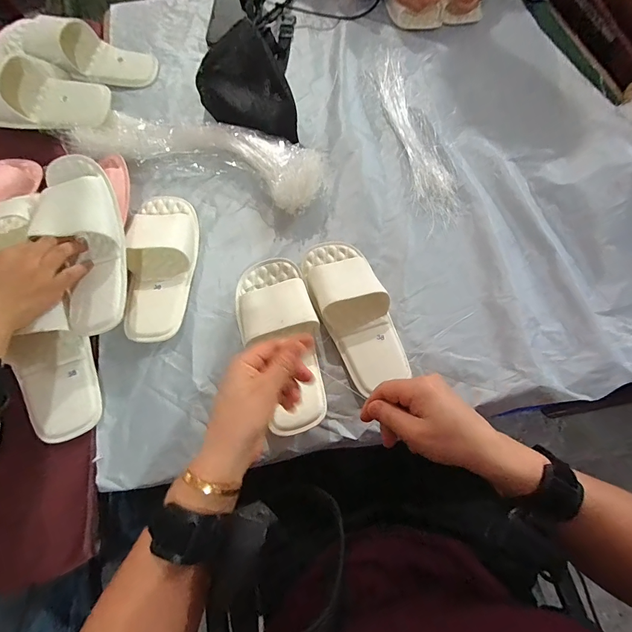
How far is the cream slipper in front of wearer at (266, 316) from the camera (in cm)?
46.5
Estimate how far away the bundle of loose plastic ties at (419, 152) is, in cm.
62.5
